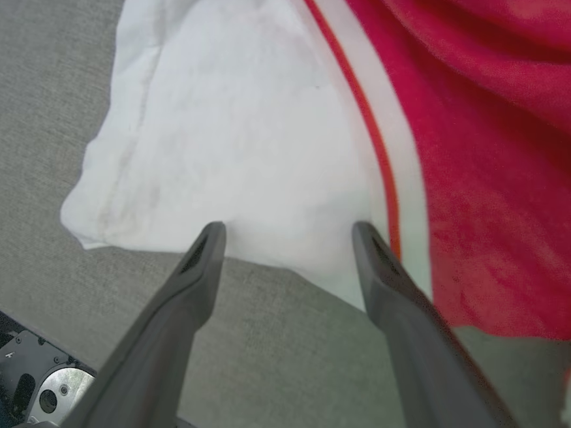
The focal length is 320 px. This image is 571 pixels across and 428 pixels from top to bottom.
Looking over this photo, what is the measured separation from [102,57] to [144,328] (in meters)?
0.112

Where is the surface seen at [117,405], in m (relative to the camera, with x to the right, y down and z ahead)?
(-0.030, 0.035, 0.056)

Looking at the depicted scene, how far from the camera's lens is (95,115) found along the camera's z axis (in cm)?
12.7

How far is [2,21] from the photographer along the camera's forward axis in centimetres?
13.0

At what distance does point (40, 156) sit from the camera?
0.133m

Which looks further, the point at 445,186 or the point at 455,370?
the point at 445,186

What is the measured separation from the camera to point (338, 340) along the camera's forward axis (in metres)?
0.119

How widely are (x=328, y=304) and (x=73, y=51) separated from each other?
144 millimetres

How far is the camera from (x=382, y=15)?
0.340 feet

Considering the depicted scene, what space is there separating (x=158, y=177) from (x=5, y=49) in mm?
93

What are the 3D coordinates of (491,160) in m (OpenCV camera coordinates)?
(0.066, -0.017, 0.101)

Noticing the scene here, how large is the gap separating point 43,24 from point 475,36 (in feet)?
0.542

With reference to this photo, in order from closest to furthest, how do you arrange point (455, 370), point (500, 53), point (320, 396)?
1. point (455, 370)
2. point (500, 53)
3. point (320, 396)

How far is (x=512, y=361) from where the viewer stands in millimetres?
109

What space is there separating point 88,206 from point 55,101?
47 mm

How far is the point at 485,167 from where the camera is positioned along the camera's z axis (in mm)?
101

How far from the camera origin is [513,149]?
100 mm

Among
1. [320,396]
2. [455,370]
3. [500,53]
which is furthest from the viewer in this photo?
[320,396]

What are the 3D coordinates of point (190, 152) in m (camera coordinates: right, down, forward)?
(-0.035, -0.023, 0.118)

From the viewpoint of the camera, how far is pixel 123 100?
12.2 cm

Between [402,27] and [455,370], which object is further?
[402,27]

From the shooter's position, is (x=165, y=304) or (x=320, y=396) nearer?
(x=165, y=304)
